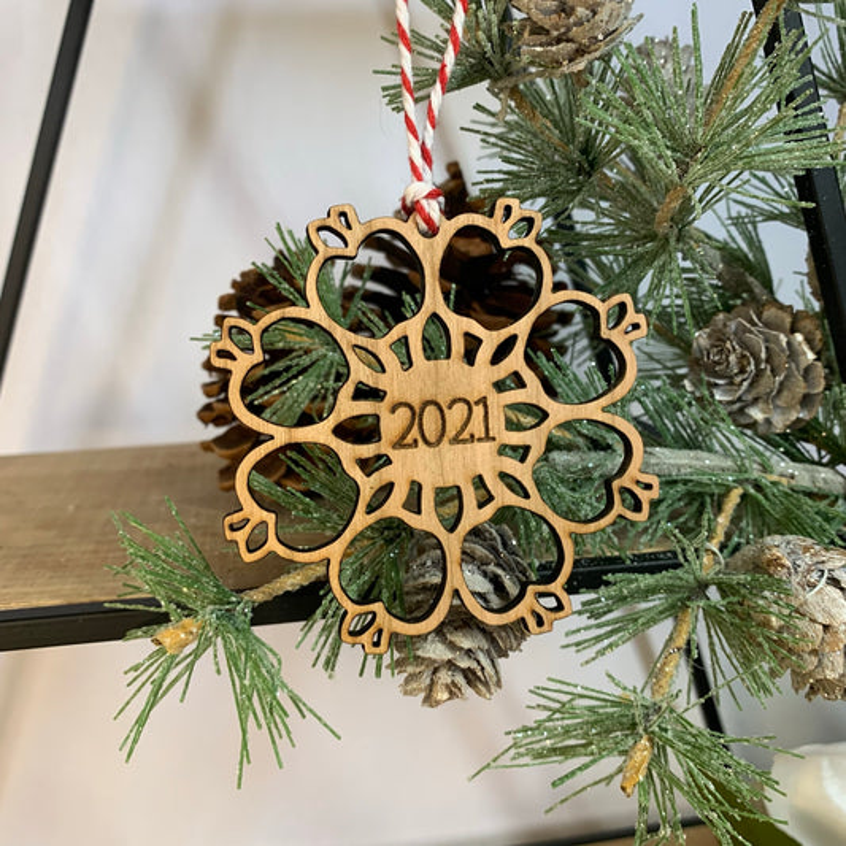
> Tell me the distance from the viewpoint to the wooden snowflake ornament at (x=437, y=423).
Approximately 25.2 cm.
> What distance is the knot in string at (x=423, y=205) from the camera at?
Approximately 25.3 cm.
> Give the depth of the frosted pine cone at (x=461, y=630) relative to the camera.
Approximately 25.9 cm.
> From the camera's point of view, which is nearer: the surface at (x=661, y=700) or the surface at (x=773, y=491)?
The surface at (x=661, y=700).
> Could you check which is nearer to the camera, the surface at (x=730, y=289) or the surface at (x=822, y=224)?
The surface at (x=822, y=224).
> Please give distance of the wooden snowflake ornament at (x=437, y=423) from the frosted pine cone at (x=461, y=630).
Approximately 4.3 cm.
